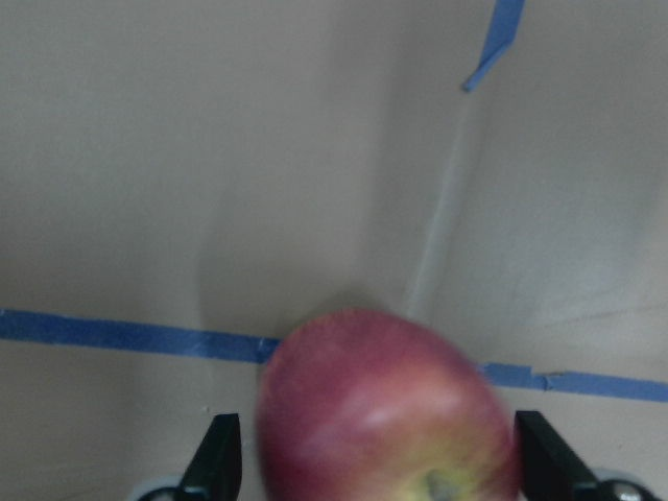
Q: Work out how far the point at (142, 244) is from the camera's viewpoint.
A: 150 millimeters
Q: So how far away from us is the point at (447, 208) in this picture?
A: 169 millimeters
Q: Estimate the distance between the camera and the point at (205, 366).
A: 165 millimeters
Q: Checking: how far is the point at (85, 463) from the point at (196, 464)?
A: 73 millimeters
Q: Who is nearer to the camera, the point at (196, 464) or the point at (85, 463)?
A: the point at (196, 464)
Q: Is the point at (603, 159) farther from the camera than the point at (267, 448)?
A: yes
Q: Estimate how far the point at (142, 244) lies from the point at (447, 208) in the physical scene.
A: 102 millimeters
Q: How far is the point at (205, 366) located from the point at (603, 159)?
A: 161 millimeters
